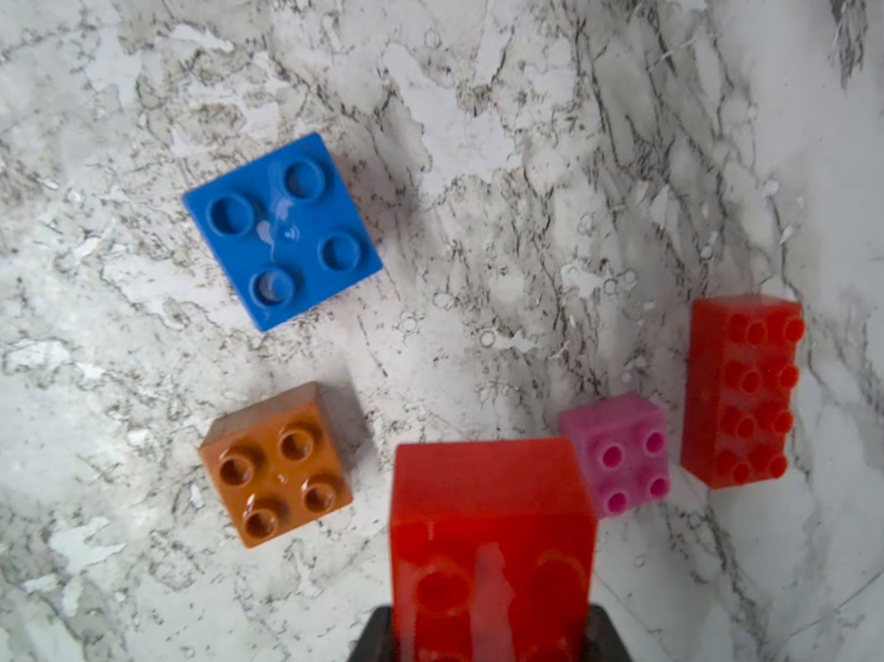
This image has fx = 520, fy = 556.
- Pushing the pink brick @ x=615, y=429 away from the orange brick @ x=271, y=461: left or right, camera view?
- right
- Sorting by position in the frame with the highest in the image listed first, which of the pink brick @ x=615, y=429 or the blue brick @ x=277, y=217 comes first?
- the blue brick
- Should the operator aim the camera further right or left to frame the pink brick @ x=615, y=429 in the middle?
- right
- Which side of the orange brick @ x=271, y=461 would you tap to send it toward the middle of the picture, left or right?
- left
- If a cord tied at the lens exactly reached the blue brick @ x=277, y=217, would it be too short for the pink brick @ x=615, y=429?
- yes
